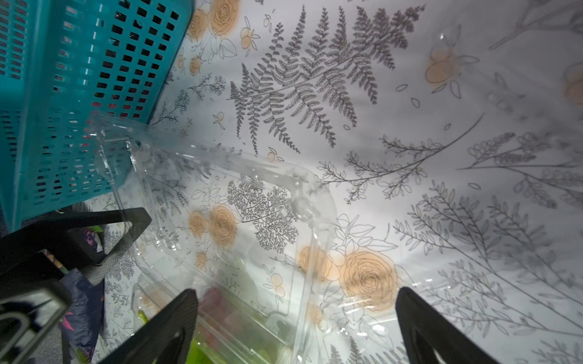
Project the fingertip-to-teal basket at x=63, y=94 vector onto the approach axis: how long is it (cm)? Format: JSON
Answer:
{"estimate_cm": 13.1}
What translation, sideways and vertical only, points the jaws at the teal basket at x=63, y=94 (cm)? Format: JSON Count right and down as positive.
Answer:
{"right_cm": -20.7, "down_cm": -7.3}
